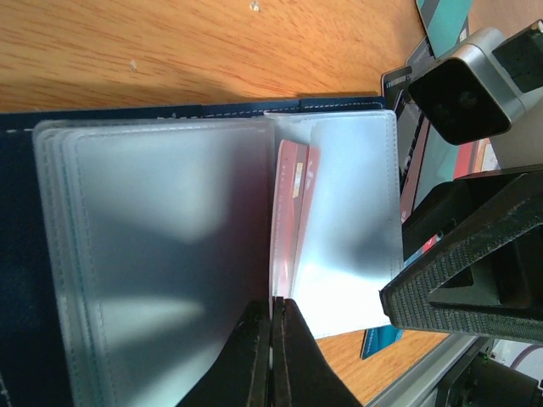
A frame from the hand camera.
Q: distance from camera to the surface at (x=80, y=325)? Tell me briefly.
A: Relative to the camera, the surface at (x=80, y=325) sits at a depth of 3.3 inches.
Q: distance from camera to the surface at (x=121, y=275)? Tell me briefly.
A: Relative to the camera, the surface at (x=121, y=275) sits at a depth of 3.5 inches.
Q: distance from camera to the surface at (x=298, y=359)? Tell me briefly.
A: Relative to the camera, the surface at (x=298, y=359) sits at a depth of 2.5 inches.
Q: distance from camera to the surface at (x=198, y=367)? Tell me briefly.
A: Relative to the camera, the surface at (x=198, y=367) sits at a depth of 4.4 inches.
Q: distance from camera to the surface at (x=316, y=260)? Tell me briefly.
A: Relative to the camera, the surface at (x=316, y=260) sits at a depth of 5.5 inches.
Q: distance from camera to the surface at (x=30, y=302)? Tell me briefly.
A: Relative to the camera, the surface at (x=30, y=302) sits at a depth of 2.9 inches.
